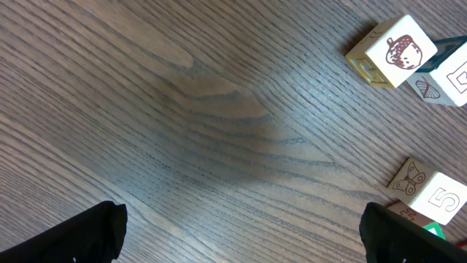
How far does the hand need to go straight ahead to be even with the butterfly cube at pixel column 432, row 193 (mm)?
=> Around 54 mm
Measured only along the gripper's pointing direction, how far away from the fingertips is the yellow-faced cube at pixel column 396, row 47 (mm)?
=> Around 75 mm
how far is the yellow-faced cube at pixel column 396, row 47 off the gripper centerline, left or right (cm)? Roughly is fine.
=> 10 cm to the right
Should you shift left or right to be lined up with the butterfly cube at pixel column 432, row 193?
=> Right
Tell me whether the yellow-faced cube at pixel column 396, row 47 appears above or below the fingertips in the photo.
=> Above
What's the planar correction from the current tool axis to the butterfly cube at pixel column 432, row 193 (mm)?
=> 135 mm to the right and 35 mm down
